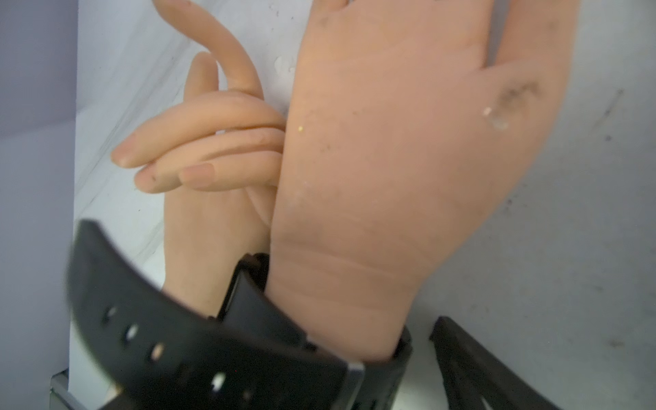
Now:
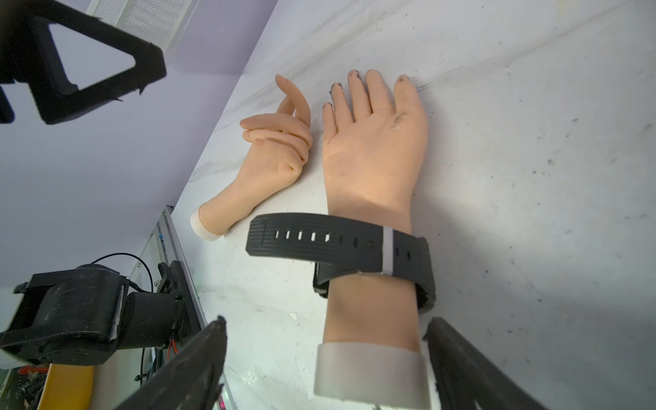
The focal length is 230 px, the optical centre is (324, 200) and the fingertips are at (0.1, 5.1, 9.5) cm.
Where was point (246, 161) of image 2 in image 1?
[171, 232]
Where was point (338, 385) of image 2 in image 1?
out of view
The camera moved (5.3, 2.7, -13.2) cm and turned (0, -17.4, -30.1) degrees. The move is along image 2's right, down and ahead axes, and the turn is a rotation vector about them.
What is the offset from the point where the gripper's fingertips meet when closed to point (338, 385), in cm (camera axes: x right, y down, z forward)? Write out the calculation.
Match in image 1: out of view, so can't triangulate
Estimated depth ≈ 9.1 cm
Right of the camera ≈ 0.6 cm
Down from the camera ≈ 6.8 cm
From the fingertips = (right, down, depth) - fingertips = (0.6, 6.8, 9.1) - (0.1, 5.1, 9.5) = (0.5, 1.7, -0.4) cm
If I closed now, would that point be between the fingertips? maybe
